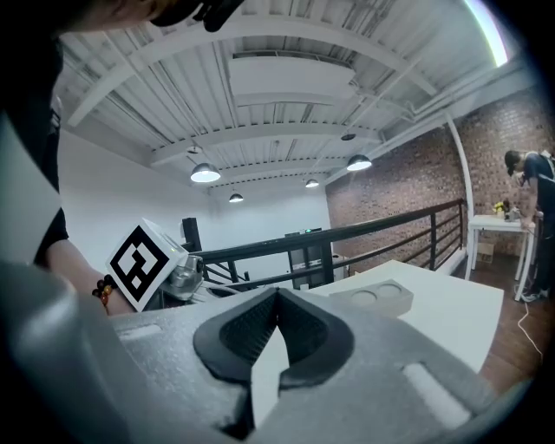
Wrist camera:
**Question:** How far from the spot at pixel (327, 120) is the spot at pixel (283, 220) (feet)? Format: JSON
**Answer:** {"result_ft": 13.1}

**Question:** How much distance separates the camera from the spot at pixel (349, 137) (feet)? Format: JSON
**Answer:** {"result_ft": 6.5}

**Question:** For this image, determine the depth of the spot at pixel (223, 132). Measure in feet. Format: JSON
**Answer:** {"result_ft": 6.8}

